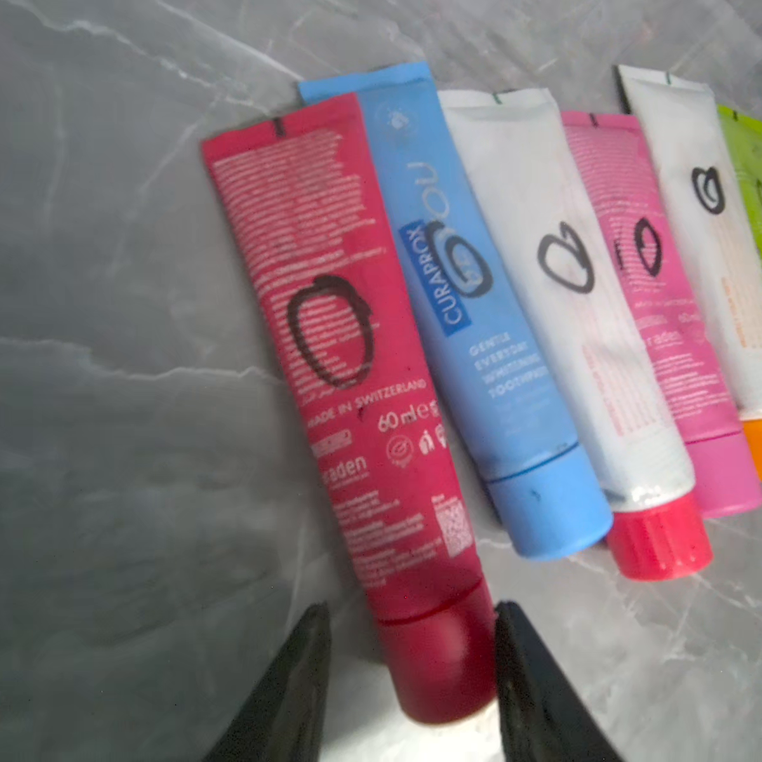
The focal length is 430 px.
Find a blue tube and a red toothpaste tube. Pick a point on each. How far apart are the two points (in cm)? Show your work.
Blue tube: at (484, 355), depth ≈ 11.2 cm
Red toothpaste tube: at (293, 173), depth ≈ 10.7 cm
Offset across the image ≈ 6.5 cm
Depth offset = 11.2 − 10.7 = 0.5 cm
Total distance = √(offset across the image² + depth offset²) = √(6.5² + 0.5²) = 6.5 cm
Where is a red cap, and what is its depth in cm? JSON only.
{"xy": [441, 646], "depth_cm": 9.1}
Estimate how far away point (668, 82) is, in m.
0.192
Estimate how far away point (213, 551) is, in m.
0.103
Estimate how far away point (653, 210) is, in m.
0.159
